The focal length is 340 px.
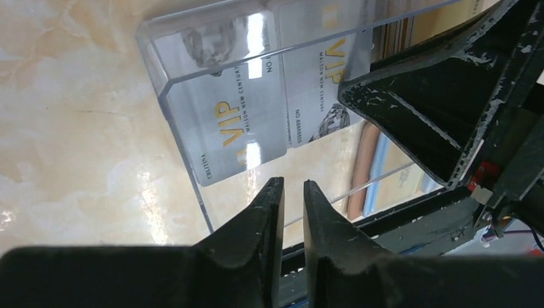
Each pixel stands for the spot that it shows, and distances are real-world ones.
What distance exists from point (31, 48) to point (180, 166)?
91 mm

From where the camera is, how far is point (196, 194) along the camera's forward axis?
0.721ft

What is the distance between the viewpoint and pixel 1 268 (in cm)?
3.4

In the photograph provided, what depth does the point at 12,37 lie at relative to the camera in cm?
13.3

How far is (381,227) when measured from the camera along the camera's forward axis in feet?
1.209

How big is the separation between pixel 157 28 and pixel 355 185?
0.663 ft

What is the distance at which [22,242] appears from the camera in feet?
0.615

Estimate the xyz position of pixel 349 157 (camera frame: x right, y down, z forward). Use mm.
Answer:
(61, 2, 266)

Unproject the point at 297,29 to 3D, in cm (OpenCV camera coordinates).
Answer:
(1.2, -5.9, 16.1)

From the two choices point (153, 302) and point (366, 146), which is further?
point (366, 146)

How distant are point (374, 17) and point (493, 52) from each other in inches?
2.73

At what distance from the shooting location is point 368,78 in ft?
0.565

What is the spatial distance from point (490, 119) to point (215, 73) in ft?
0.380

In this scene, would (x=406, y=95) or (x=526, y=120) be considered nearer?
(x=526, y=120)

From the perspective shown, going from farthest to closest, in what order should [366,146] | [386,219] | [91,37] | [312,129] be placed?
[386,219], [366,146], [312,129], [91,37]

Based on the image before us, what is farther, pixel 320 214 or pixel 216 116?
pixel 216 116

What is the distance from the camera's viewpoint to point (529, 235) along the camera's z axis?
0.640 meters

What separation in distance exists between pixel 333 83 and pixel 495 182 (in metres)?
0.094

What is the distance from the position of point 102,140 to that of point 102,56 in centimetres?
4.3

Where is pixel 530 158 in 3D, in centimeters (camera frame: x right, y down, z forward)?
(9.4, 0.2, 11.8)

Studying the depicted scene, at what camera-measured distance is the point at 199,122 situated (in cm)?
16.8

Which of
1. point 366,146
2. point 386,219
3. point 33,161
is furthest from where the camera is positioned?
point 386,219

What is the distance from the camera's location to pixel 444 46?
0.134 meters
